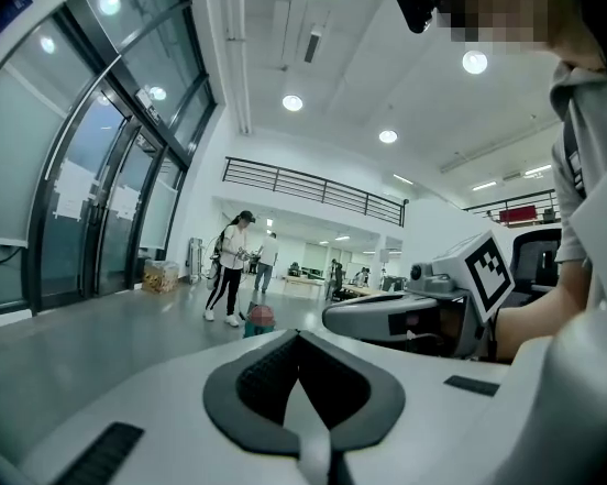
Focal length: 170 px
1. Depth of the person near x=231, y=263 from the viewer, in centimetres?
approx. 205.3 cm
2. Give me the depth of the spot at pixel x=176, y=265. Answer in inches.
approx. 107.8 in
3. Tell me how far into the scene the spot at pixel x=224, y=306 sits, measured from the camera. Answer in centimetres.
approx. 261.8 cm
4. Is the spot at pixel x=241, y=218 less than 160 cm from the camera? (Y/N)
N
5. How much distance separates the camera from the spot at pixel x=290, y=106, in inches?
approx. 147.0 in
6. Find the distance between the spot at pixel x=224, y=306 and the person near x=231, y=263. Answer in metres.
approx. 1.106 m
